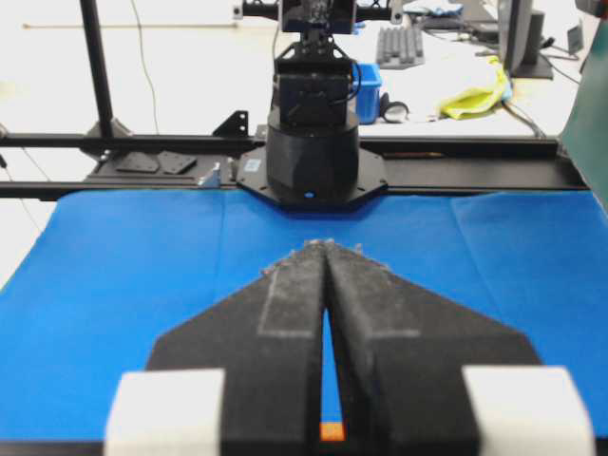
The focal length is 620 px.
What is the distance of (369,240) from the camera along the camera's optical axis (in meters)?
0.726

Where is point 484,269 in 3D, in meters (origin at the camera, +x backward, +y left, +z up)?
(-0.675, -0.201, -0.035)

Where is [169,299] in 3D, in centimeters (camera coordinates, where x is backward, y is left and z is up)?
(-63.1, 13.4, -6.4)

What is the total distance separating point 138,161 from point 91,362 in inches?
16.83

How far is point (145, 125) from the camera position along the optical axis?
1084 millimetres

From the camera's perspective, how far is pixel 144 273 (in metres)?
0.673

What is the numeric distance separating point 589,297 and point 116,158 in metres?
0.667

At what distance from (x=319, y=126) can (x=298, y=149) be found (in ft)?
0.121

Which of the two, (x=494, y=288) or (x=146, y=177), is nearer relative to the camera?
(x=494, y=288)

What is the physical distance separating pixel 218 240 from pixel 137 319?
0.521 feet

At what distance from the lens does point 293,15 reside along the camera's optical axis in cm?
65.1

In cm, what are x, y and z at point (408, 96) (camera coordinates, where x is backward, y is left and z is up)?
(-115.3, -20.3, 26.2)

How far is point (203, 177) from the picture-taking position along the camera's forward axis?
87.1 cm

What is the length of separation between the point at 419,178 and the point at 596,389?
1.348 ft

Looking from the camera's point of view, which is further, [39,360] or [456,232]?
[456,232]

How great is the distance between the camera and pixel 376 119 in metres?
1.115

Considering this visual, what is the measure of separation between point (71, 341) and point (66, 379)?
50 mm

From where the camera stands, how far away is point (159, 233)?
742mm

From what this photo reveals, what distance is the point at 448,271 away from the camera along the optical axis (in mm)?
672

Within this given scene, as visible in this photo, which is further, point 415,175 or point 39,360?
point 415,175

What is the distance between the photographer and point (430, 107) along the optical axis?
1.128 meters
